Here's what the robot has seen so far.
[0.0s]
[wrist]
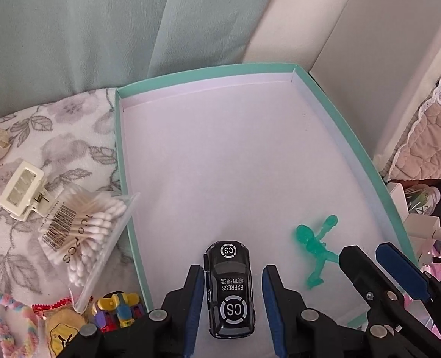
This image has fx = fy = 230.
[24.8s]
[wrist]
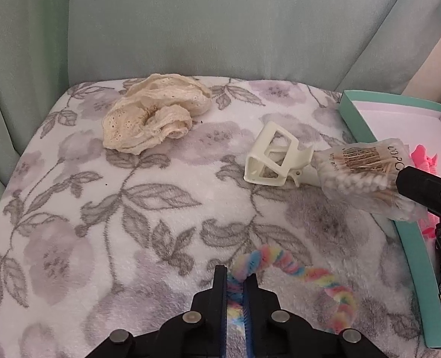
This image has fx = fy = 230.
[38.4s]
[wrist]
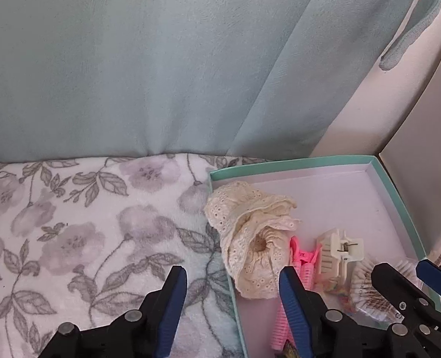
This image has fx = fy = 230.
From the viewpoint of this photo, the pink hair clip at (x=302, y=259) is 19.3 cm away.
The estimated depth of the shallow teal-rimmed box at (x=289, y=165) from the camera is 26.0 cm.
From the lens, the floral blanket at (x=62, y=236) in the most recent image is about 20.8 cm away.
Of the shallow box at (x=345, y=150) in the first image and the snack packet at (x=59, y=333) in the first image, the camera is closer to the snack packet.
